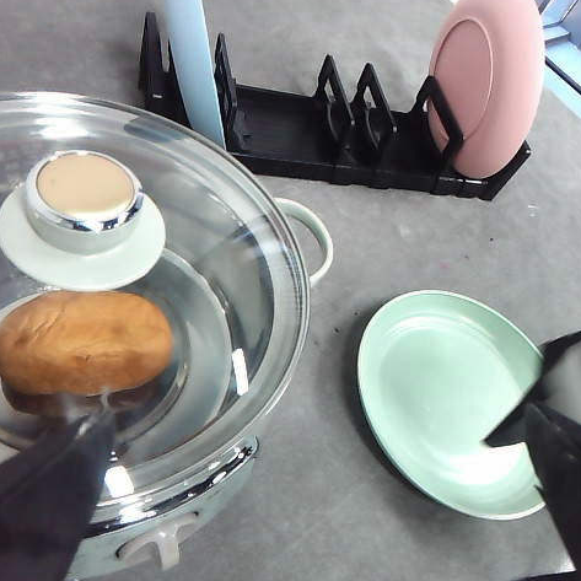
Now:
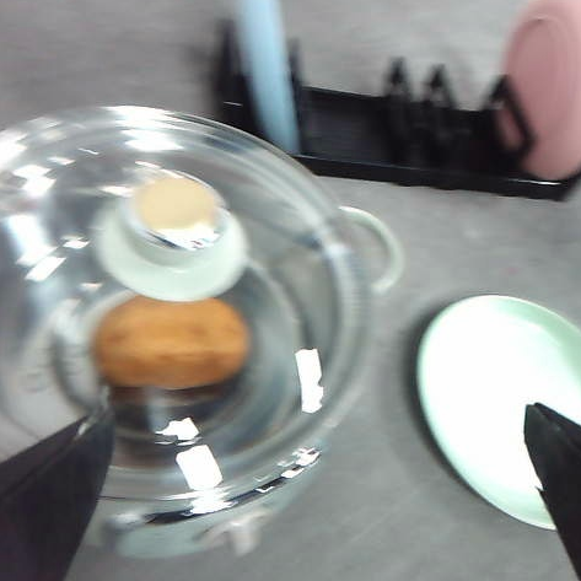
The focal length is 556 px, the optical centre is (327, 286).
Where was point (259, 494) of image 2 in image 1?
[187, 499]
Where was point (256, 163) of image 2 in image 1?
[178, 152]
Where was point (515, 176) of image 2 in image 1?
[444, 175]
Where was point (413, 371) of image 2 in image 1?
[351, 369]
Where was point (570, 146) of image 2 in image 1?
[495, 146]
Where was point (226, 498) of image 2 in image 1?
[151, 504]
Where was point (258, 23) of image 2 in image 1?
[179, 9]
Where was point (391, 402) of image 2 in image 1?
[328, 401]
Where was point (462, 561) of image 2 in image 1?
[404, 560]
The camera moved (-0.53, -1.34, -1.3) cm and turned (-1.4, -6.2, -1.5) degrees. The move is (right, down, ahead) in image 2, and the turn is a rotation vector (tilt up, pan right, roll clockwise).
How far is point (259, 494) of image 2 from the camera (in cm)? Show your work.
Same point in image 1: (187, 499)
Lens distortion: small
With the camera's turn undone = (187, 499) rotated by (1.4, 6.2, 1.5) degrees = (245, 476)
Disparity in y = 476 - 494 = -18 px
Pixels from centre = 476 - 286 = 190 px
Depth = (focal length * move down - pixels from centre * move ahead) / disparity = (556 * (-1.34) - 190 * (-1.3)) / (-18) = (-745.04 - (-247)) / (-18) = -498.04 / (-18) = 27.7 cm
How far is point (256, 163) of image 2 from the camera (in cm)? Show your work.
Same point in image 1: (178, 152)
Lens distortion: small
With the camera's turn undone = (178, 152) rotated by (1.4, 6.2, 1.5) degrees = (244, 138)
Disparity in y = 138 - 163 = -25 px
Pixels from centre = 138 - 286 = -148 px
Depth = (focal length * move down - pixels from centre * move ahead) / disparity = (556 * (-1.34) - (-148) * (-1.3)) / (-25) = (-745.04 - 192.4) / (-25) = -937.44 / (-25) = 37.5 cm
